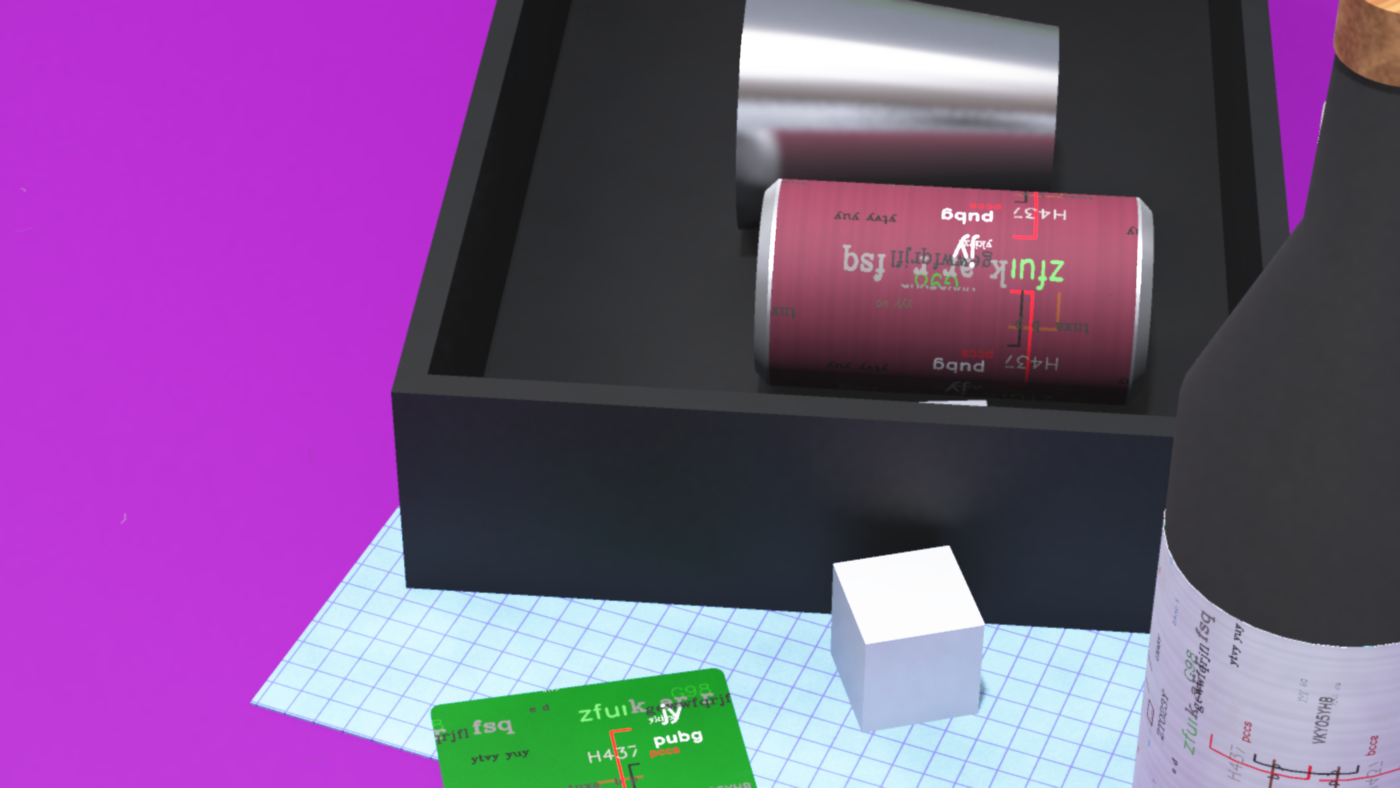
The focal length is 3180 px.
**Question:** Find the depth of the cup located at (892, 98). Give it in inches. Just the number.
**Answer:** 40.9

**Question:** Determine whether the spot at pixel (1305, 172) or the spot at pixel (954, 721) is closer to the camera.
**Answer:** spot at pixel (954, 721)

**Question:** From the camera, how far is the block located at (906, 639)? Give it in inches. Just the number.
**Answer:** 35.0

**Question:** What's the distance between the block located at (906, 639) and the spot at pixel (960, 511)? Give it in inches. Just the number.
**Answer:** 1.9

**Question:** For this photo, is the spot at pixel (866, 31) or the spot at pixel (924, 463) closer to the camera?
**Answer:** spot at pixel (924, 463)

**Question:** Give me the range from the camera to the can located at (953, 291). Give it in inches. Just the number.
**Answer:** 38.5

